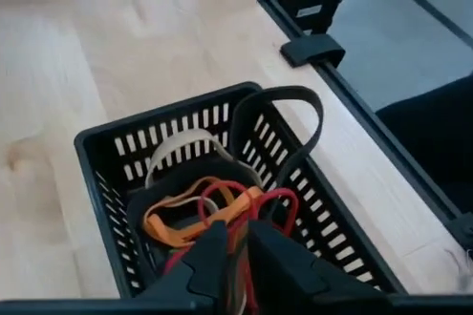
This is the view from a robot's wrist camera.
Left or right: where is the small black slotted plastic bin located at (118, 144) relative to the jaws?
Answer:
Left.
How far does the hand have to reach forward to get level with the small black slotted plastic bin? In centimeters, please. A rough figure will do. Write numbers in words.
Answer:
Eight centimetres.
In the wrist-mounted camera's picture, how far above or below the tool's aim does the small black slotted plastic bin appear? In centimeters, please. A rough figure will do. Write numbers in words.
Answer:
One centimetre up.
